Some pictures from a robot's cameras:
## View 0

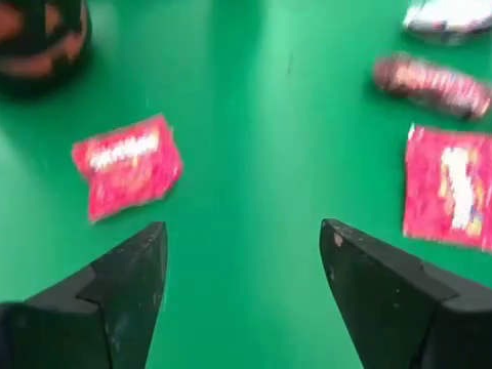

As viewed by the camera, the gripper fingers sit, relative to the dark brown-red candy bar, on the left.
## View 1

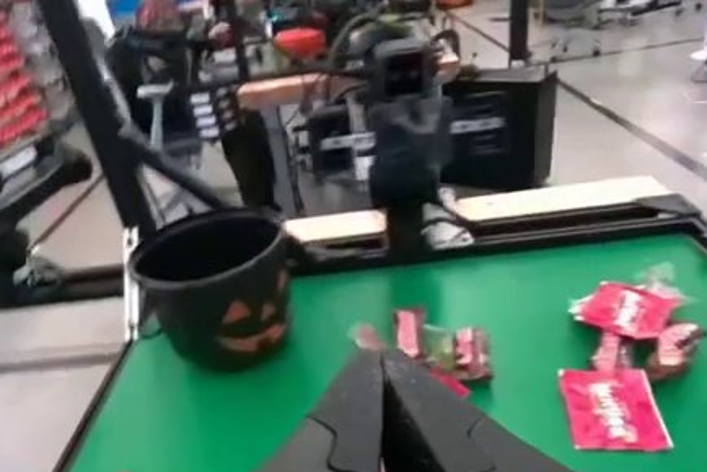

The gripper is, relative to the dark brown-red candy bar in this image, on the left.
